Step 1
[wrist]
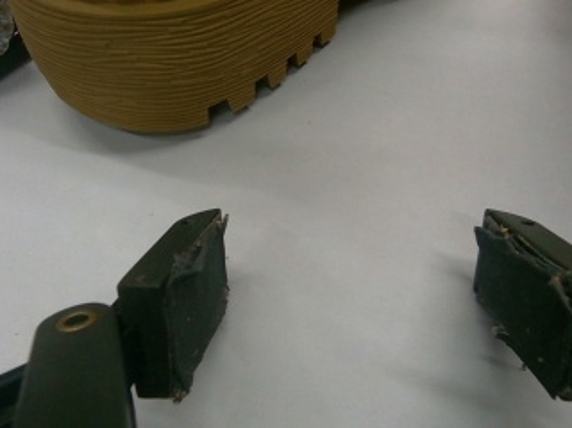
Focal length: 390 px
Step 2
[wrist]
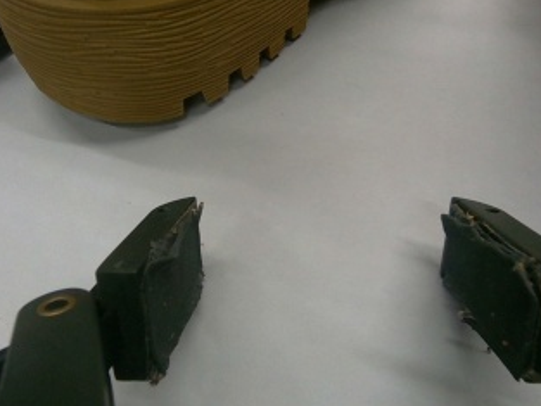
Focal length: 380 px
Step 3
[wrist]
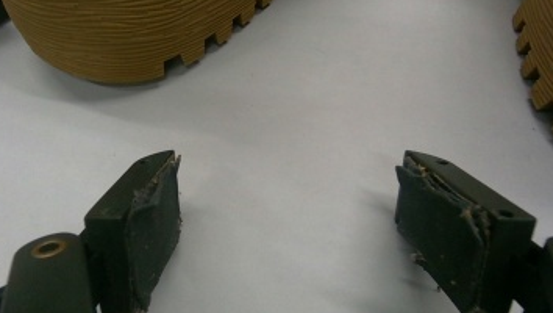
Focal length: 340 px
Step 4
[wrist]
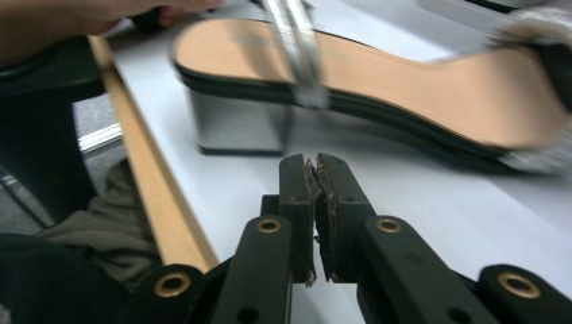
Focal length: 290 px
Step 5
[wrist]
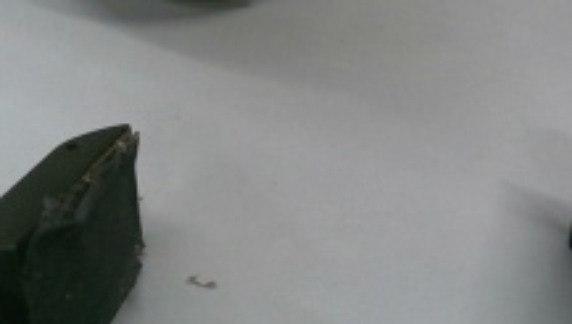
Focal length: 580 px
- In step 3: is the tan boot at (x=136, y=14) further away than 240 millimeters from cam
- No
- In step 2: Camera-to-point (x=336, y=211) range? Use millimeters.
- 116 millimeters
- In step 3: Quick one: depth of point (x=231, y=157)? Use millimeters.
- 117 millimeters
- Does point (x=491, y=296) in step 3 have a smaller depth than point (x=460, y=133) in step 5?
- Yes
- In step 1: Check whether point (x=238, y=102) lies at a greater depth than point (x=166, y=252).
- Yes
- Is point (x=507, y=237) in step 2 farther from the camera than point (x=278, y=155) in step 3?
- No
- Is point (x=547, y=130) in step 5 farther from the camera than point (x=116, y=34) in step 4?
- No
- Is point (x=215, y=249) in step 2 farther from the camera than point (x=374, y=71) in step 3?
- No
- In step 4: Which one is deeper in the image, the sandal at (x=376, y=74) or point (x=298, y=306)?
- The sandal at (x=376, y=74)
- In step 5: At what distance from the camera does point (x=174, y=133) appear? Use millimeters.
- 116 millimeters
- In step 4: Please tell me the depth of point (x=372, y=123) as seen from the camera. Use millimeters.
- 167 millimeters
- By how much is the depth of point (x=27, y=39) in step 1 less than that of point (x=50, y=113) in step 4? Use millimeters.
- 181 millimeters
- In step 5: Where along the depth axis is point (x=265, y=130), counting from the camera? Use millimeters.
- 116 millimeters
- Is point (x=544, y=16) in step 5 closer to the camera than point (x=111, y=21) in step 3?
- No
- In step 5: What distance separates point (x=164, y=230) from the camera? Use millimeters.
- 106 millimeters
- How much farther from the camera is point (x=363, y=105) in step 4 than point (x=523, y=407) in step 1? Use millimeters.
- 44 millimeters
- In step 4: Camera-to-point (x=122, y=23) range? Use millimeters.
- 290 millimeters
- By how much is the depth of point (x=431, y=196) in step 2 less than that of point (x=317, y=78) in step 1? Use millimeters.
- 36 millimeters
